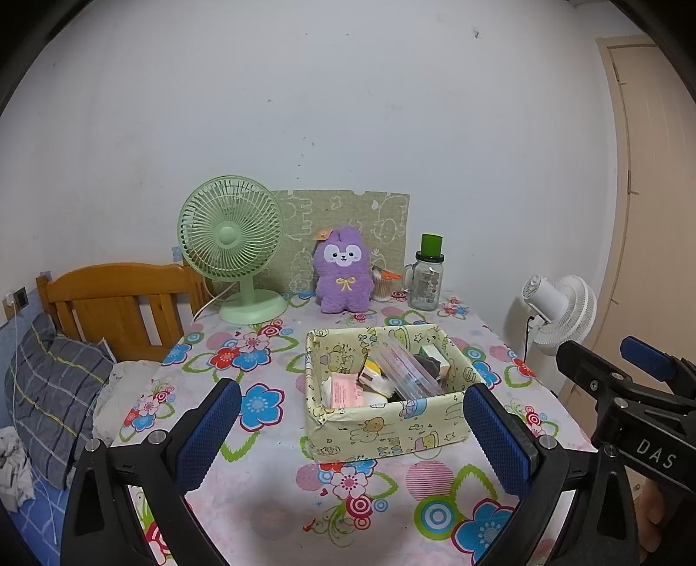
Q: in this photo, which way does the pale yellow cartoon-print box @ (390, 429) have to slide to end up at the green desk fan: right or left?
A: left
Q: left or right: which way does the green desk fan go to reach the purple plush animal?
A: right
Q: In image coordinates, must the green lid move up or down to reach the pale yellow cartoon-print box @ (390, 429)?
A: down
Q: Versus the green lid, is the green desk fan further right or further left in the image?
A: left
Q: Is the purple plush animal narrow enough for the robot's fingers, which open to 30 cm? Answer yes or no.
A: yes
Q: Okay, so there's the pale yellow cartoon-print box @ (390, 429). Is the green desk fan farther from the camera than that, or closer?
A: farther
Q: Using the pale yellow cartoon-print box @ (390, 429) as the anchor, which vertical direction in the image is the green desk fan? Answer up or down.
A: up
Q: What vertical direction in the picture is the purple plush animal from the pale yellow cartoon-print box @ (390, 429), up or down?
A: up
